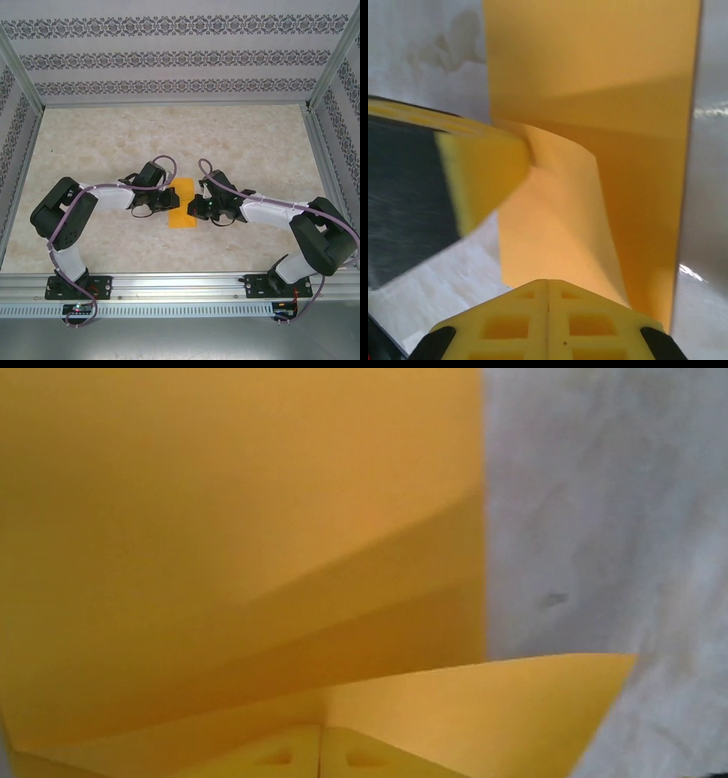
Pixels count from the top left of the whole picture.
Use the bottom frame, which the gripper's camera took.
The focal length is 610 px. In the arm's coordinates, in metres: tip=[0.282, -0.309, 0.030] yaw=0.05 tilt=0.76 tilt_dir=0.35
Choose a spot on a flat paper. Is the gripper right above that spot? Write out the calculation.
Flat paper: at (204, 391)
Going straight down, the gripper lands at: (264, 718)
Error right in the image: about -0.009 m
Error up in the image: about 0.055 m
Image right, in the arm's axes = (cos(yaw), sin(yaw)) = (cos(0.05), sin(0.05)) = (0.999, 0.050)
Image up, in the arm's axes = (-sin(yaw), cos(yaw)) = (-0.050, 0.999)
Move = error right * image right + error up * image up = -0.009 * (0.999, 0.050) + 0.055 * (-0.050, 0.999) = (-0.012, 0.054) m
Goal = tip + move = (0.282, -0.309) + (-0.012, 0.054) = (0.270, -0.255) m
Length of the move = sqrt((-0.012)^2 + 0.054^2) = 0.055 m
Lined up (within 0.02 m)? 0.055 >= 0.02, so no
